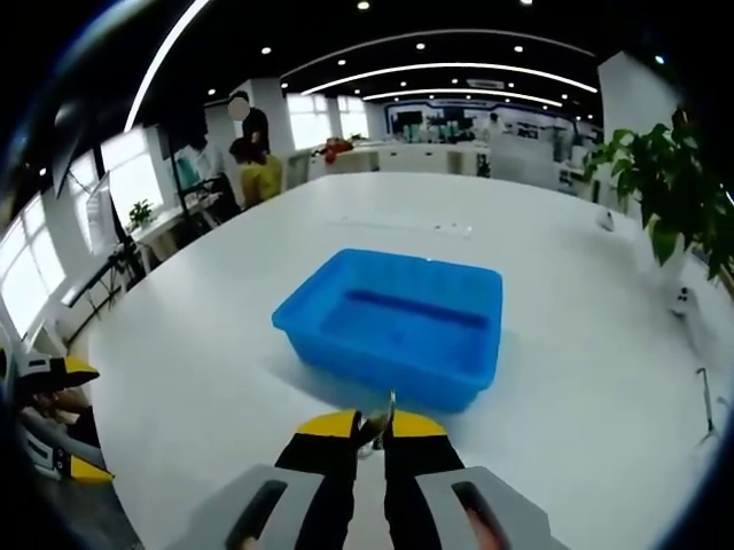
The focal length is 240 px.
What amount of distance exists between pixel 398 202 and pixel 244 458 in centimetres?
56.4

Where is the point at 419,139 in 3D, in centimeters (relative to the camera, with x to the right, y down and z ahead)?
(103.5, -325.6, 431.5)

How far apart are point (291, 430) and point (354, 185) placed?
2.564ft

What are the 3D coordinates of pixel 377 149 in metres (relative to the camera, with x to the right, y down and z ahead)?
(0.085, -1.588, 2.349)

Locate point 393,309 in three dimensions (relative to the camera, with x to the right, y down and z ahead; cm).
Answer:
(2.4, 1.7, 24.4)

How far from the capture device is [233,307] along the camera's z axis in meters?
0.29

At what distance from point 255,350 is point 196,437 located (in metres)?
0.11

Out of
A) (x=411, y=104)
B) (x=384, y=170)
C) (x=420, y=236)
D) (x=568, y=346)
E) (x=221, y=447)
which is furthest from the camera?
(x=411, y=104)

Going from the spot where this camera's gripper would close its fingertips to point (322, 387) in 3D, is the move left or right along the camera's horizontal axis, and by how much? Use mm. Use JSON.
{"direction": "left", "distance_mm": 43}

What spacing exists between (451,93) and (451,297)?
19.290ft

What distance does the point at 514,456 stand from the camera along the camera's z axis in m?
0.11

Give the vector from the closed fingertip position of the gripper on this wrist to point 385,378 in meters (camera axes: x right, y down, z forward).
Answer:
(0.007, -0.001, 0.038)

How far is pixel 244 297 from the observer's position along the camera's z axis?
0.30 m

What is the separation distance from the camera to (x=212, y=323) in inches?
10.37

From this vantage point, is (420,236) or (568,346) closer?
(568,346)

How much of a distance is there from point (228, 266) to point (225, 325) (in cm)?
18.2

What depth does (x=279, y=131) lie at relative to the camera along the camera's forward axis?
3.21m

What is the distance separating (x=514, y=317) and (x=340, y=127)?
233.43 inches

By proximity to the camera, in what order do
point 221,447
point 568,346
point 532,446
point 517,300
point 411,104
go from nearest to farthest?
point 532,446 → point 221,447 → point 568,346 → point 517,300 → point 411,104

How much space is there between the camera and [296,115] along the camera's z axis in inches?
148.51

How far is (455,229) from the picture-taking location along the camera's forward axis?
39.6 centimetres

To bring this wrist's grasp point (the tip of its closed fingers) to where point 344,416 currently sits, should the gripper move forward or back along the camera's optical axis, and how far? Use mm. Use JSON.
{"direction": "back", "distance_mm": 33}

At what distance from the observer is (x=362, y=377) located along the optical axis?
0.18m

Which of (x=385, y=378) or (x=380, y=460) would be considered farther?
(x=385, y=378)

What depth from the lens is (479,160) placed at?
349.0 centimetres

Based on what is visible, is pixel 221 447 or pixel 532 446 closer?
pixel 532 446

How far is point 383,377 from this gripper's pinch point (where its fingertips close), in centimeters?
3.8
